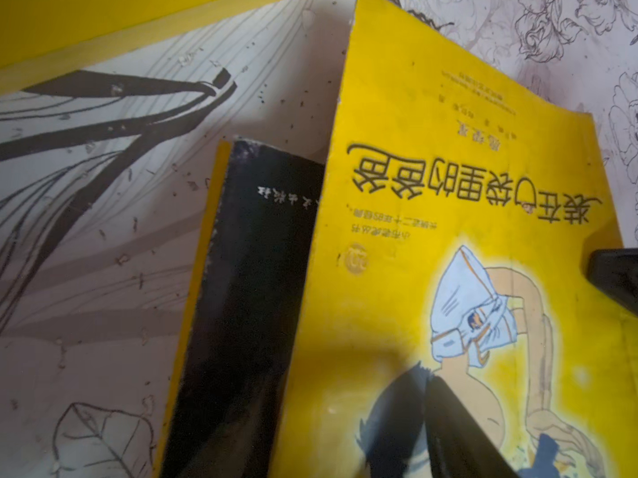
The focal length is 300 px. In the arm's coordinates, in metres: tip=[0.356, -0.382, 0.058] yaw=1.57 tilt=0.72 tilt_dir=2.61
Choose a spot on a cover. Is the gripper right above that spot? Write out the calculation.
Cover: pixel (466, 213)
Spot straight below the gripper: (346, 396)
Offset right in the picture ≈ 0.048 m
Offset up in the picture ≈ 0.056 m
Picture right, in the arm's axes = (cos(yaw), sin(yaw)) = (cos(1.57), sin(1.57)) = (0.001, 1.000)
Picture up, in the arm's axes = (-sin(yaw), cos(yaw)) = (-1.000, 0.001)
Move = offset right × picture right + offset up × picture up = 0.048 × (0.001, 1.000) + 0.056 × (-1.000, 0.001) = (-0.056, 0.048) m
Goal = tip + move = (0.356, -0.382) + (-0.056, 0.048) = (0.300, -0.334) m
Distance to move = √((-0.056)² + 0.048²) = 0.074 m
Lined up (within 0.02 m)? 0.074 ≥ 0.02, so no
